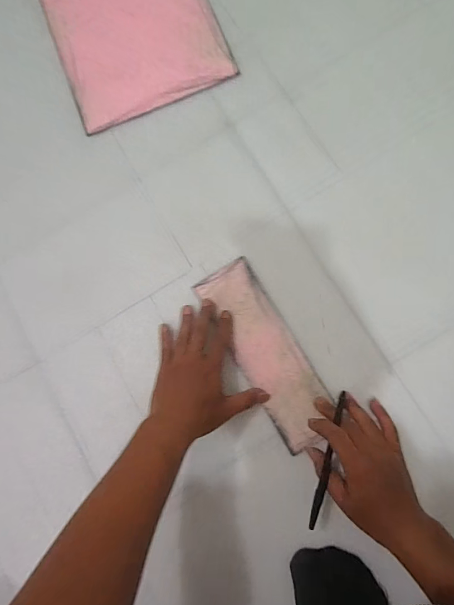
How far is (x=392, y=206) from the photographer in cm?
44.8

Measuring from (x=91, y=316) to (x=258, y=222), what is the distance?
0.262m

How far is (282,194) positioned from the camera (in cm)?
49.0

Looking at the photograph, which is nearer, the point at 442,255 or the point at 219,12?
the point at 442,255

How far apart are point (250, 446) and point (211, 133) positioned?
0.430 meters

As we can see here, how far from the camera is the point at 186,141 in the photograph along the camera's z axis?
520 millimetres

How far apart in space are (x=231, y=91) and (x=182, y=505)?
56.1cm

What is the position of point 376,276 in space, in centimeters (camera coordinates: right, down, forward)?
(19.4, -3.3, 45.1)

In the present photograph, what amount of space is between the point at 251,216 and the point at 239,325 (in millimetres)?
152

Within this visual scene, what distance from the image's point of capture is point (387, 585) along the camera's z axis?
1.305 ft

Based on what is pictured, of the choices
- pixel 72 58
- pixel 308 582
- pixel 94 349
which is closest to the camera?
pixel 308 582

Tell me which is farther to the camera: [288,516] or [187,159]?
[187,159]

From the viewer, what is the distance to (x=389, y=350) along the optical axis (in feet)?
1.455

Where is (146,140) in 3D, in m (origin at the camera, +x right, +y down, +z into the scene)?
(-0.115, -0.234, 0.532)

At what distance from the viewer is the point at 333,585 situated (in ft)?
1.326

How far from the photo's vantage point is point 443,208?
436 mm

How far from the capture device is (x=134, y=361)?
48.8 cm

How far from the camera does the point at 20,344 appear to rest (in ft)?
1.691

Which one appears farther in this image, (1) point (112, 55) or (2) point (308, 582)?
(1) point (112, 55)

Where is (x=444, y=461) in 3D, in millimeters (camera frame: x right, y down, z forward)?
(260, 190, 410)

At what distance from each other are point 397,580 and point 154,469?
32.2 cm

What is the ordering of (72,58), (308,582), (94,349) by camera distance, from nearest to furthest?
(308,582)
(94,349)
(72,58)

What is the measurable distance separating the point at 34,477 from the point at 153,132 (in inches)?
19.59
